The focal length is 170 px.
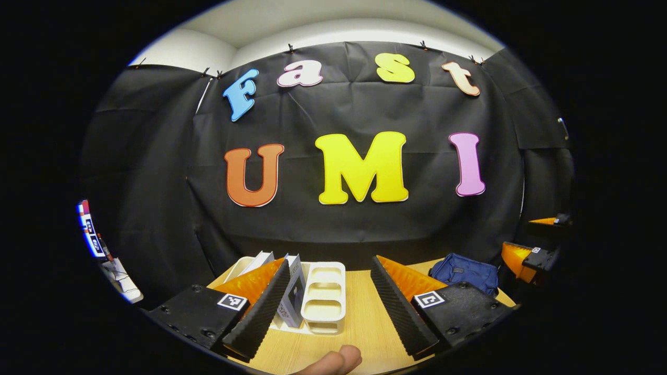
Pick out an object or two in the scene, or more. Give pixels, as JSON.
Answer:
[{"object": "table", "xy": [360, 318]}]

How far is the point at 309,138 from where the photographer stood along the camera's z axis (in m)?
0.628

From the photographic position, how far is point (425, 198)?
0.581 m

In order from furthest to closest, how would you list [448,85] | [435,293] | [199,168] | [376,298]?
[199,168], [448,85], [376,298], [435,293]

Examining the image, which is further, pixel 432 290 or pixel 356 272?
pixel 356 272

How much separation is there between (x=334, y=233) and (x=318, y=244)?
0.271 feet

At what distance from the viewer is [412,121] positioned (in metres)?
0.576

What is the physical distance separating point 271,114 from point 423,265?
100.8 cm

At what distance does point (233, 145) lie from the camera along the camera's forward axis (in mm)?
664

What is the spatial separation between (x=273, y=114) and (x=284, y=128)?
0.112m

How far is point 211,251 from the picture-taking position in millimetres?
695

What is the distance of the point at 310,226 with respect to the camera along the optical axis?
2.062 feet

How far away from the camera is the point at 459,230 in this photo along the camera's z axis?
57.6 centimetres

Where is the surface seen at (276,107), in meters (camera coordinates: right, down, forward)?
(-0.257, -0.412, 0.655)

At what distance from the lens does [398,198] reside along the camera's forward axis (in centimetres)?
59.7

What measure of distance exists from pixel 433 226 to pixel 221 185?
950 mm

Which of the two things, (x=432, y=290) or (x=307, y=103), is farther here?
(x=307, y=103)

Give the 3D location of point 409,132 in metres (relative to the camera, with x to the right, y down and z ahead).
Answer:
(0.296, -0.243, 0.578)
